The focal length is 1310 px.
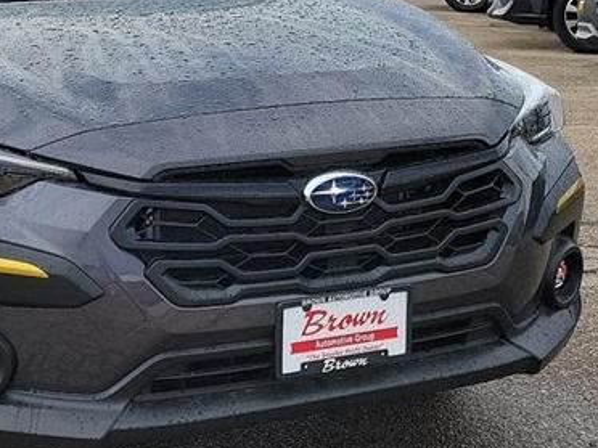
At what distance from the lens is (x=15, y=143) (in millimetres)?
2614

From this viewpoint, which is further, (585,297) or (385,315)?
(585,297)

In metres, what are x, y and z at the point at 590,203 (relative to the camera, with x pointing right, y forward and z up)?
(1.35, 6.18, 0.10)

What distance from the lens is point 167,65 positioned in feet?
9.57

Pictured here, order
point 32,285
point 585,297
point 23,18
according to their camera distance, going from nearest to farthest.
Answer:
1. point 32,285
2. point 23,18
3. point 585,297

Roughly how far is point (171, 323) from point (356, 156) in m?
0.53

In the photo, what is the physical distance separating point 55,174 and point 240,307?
46 cm

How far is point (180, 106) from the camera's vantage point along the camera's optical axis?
2.73 meters

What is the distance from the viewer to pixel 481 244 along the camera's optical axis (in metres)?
2.96

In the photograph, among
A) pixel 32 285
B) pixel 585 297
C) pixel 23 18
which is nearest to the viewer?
pixel 32 285

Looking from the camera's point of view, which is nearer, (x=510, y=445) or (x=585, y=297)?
(x=510, y=445)

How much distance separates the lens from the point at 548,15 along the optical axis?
12707 millimetres

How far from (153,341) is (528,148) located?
3.52 feet

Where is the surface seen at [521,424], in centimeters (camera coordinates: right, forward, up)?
(61, 367, -55)

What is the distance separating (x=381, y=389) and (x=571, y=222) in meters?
0.73

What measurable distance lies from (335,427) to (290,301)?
3.29 feet

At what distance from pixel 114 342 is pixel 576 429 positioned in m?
1.57

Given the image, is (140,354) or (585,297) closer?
(140,354)

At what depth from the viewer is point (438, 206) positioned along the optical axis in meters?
2.87

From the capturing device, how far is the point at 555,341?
317 cm

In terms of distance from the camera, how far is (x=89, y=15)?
334 centimetres

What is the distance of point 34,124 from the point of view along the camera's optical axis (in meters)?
2.65

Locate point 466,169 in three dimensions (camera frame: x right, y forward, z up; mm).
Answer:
(369, 2914, 122)
